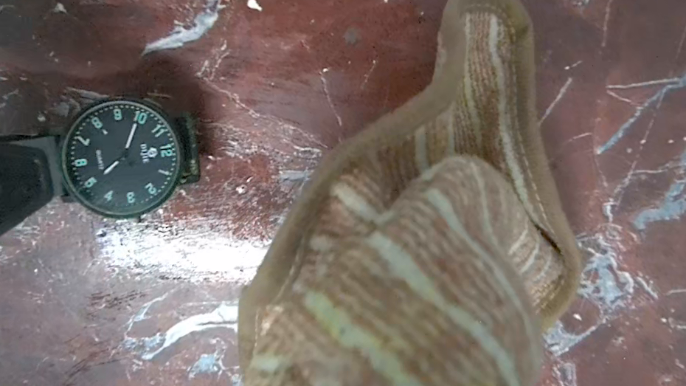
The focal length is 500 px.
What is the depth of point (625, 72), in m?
0.181
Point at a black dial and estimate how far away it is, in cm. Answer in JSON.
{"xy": [123, 155], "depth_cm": 17.4}
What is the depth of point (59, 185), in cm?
17.4
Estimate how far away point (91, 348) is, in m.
0.217
